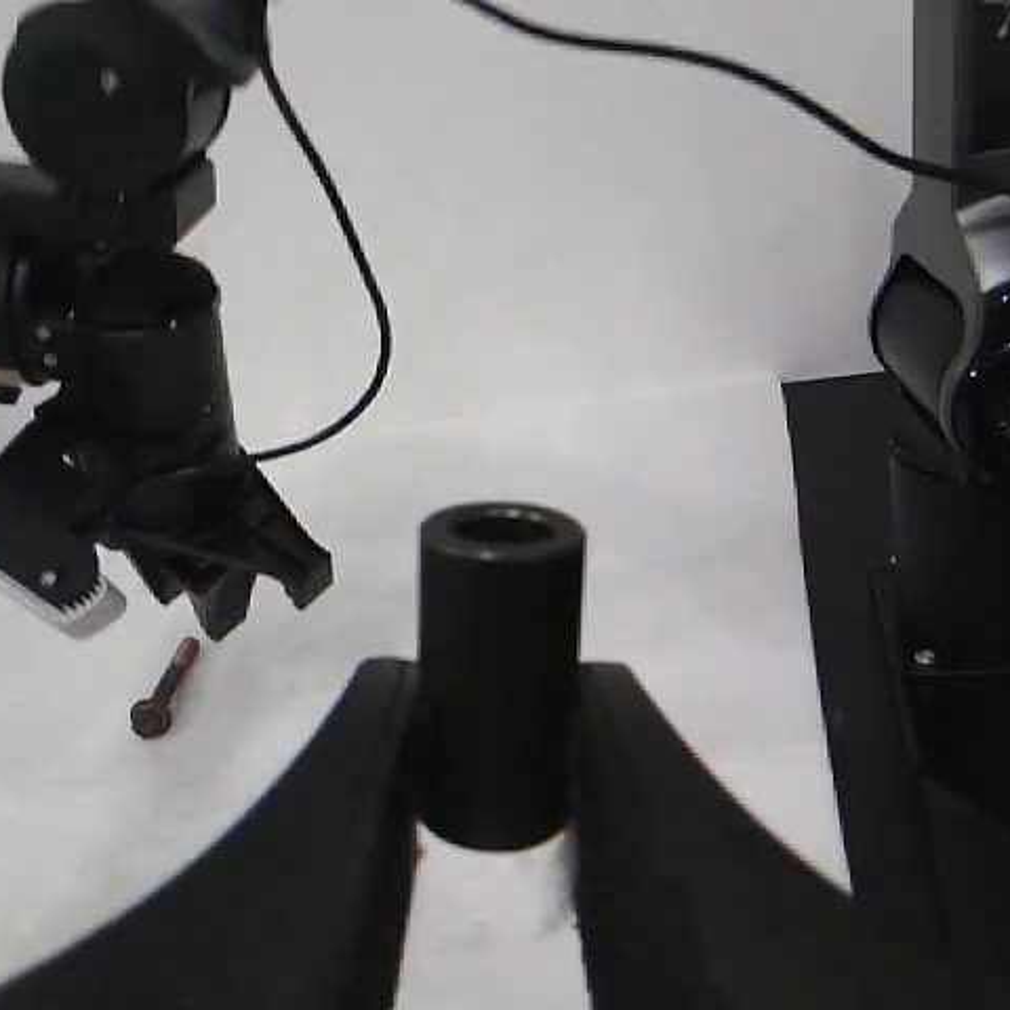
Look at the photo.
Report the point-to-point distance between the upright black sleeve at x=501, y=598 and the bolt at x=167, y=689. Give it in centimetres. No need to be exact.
46 centimetres

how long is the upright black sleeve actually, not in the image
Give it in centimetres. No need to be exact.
4 centimetres

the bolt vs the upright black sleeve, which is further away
the bolt

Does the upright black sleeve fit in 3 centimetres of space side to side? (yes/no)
yes

